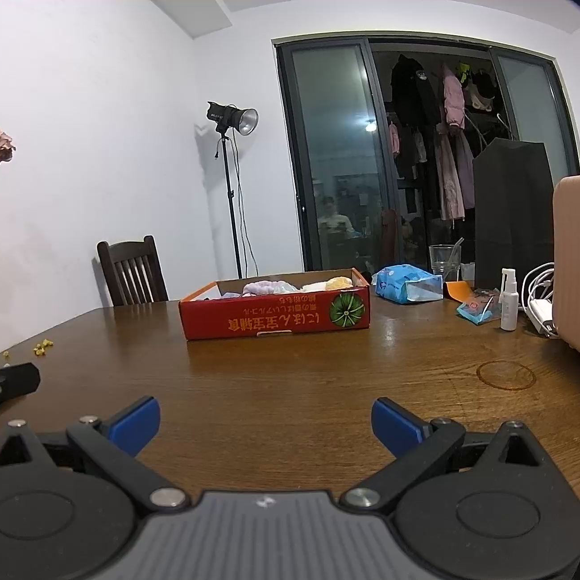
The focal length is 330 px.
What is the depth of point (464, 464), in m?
0.08
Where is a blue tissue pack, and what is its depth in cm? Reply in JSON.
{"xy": [403, 284], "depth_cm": 64.0}
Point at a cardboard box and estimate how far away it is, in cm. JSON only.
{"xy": [329, 308], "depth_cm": 52.5}
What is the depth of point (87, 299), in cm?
105.6
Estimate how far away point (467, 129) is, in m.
2.45
